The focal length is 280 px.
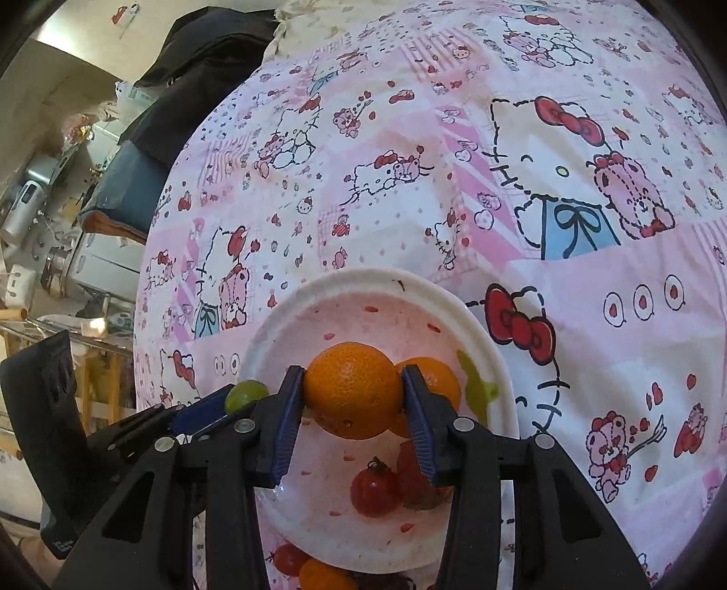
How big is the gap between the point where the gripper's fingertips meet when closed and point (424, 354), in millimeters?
49

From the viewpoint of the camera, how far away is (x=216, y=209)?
318mm

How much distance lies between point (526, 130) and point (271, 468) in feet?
0.742

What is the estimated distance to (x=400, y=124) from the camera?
20.7cm

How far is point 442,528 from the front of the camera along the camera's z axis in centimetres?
10.7

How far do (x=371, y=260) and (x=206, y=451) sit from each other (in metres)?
0.146

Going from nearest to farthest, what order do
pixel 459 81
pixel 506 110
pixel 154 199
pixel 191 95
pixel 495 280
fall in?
pixel 495 280
pixel 506 110
pixel 459 81
pixel 154 199
pixel 191 95

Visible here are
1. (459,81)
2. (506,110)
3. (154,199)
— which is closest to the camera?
(506,110)

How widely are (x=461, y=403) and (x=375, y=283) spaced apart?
8.7 centimetres

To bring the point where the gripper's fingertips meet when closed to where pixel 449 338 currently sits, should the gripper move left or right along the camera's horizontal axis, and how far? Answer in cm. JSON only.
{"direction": "right", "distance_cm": 5.1}

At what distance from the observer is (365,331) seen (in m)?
0.183

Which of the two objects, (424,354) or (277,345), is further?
(277,345)

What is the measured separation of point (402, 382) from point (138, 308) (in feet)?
1.351

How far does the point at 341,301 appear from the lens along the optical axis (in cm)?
18.5

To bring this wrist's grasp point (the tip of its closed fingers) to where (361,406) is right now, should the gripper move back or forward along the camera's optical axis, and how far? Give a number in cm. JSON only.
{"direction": "back", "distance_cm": 3.3}

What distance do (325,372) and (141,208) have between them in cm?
49.6

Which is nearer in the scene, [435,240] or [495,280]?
[495,280]

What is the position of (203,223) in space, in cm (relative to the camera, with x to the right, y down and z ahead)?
(-19.4, -10.2, 31.9)

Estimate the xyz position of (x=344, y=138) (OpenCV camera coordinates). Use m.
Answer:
(-0.007, -0.162, 0.243)

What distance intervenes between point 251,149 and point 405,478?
395 millimetres

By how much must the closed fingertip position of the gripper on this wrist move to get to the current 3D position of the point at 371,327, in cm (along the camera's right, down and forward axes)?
(1.2, -2.0, 5.1)

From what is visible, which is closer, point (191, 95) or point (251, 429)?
point (251, 429)

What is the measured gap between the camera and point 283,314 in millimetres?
200

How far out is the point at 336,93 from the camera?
0.894 feet

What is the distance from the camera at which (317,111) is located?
28.0 cm

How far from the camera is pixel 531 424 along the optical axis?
110mm

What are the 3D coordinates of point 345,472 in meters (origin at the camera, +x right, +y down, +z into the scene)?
(-0.005, 0.116, 0.164)
